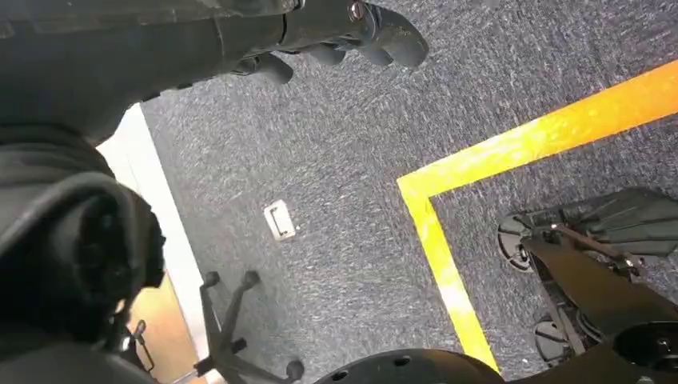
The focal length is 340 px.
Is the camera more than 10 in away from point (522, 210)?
yep
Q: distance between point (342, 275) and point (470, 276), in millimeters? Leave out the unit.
311
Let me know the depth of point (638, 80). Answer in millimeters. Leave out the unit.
409
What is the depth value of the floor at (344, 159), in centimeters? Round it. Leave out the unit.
73
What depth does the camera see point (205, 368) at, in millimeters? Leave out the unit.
1035
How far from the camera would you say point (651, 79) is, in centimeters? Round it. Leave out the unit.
40
